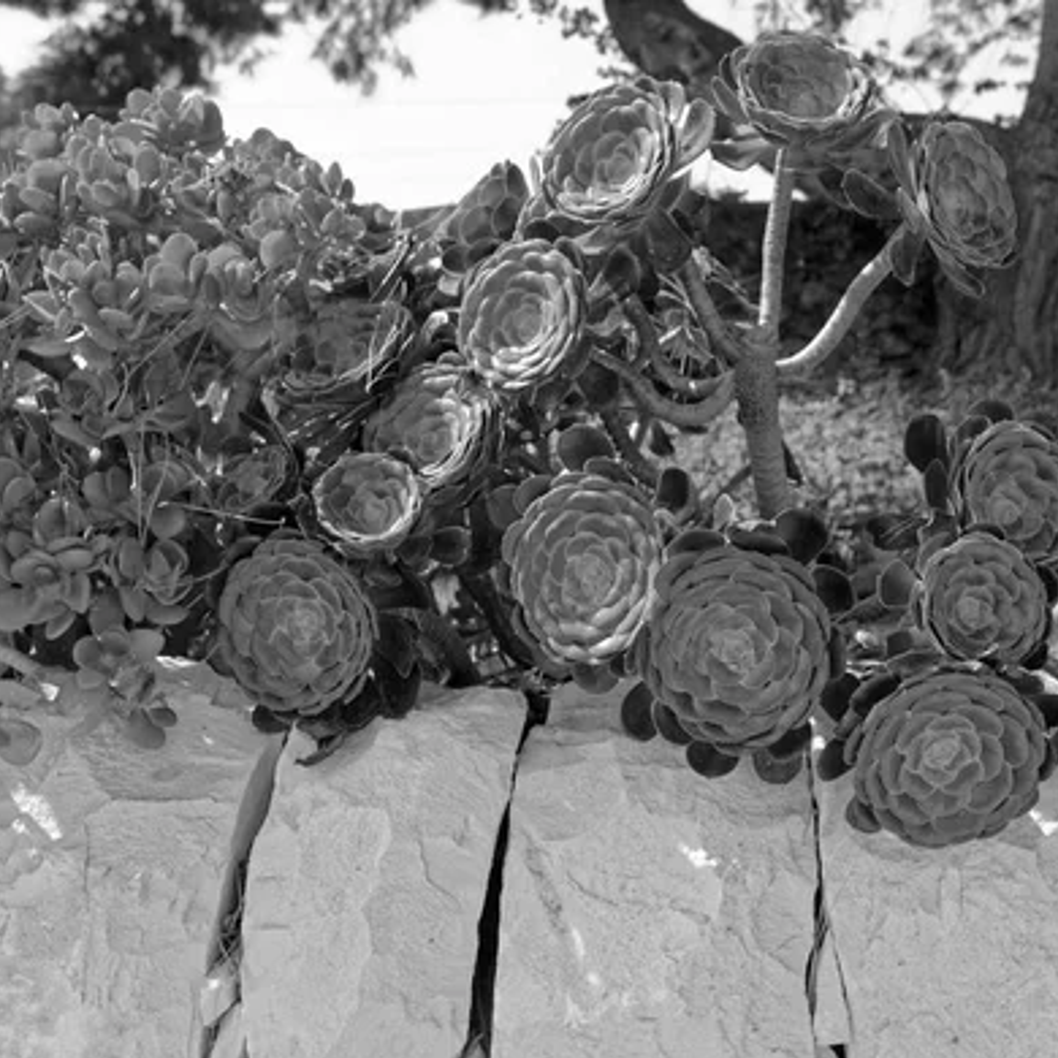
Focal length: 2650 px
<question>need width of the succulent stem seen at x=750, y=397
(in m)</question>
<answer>0.030 meters</answer>
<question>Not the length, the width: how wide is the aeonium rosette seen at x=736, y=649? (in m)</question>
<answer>0.161 meters</answer>
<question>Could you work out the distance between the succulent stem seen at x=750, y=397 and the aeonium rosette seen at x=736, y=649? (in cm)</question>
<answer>29.0 centimeters</answer>
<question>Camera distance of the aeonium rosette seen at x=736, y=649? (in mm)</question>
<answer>1758 millimeters</answer>
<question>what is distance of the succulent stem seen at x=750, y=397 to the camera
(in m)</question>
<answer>1.986 meters</answer>
